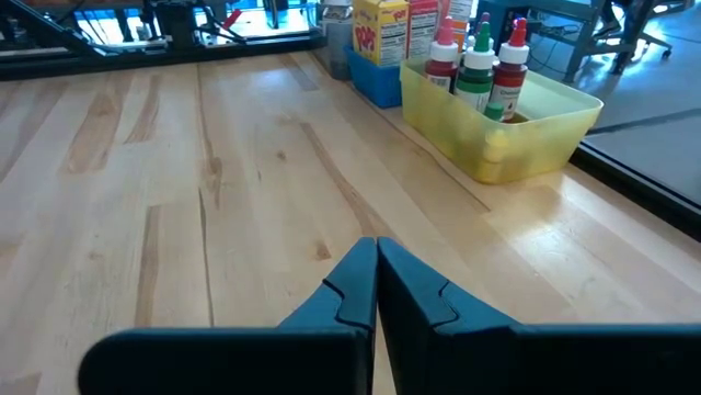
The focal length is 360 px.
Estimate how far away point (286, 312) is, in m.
0.23
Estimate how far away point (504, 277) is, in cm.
24.8
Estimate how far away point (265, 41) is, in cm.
65.4
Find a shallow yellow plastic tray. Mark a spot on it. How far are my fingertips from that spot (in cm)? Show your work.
Where the fingertips would meet: at (383, 258), depth ≈ 10.9 cm
Shallow yellow plastic tray: at (502, 153), depth ≈ 30.9 cm
Forward = object depth - fingertip depth = 30.9 - 10.9 = 20.0 cm
Right of the fingertips ≈ 12.3 cm
Down from the fingertips ≈ -5.7 cm
Straight-line distance = sqrt(forward^2 + right^2 + down^2) = sqrt(20.0^2 + 12.3^2 + (-5.7)^2) = 24.2 cm
